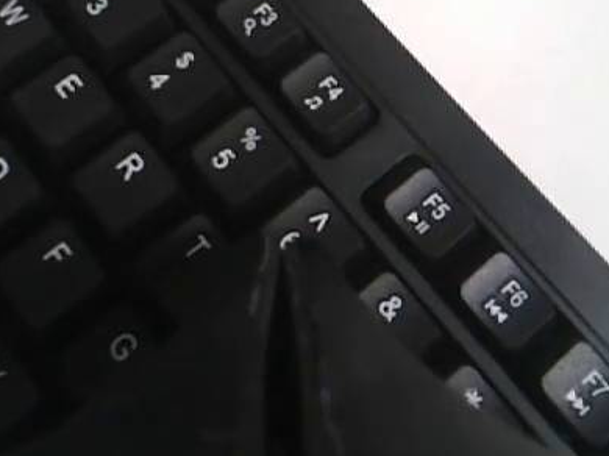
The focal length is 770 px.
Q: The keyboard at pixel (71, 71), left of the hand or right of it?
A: My answer: left.
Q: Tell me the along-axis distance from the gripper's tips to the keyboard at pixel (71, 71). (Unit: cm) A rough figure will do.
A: About 3 cm, forward only.
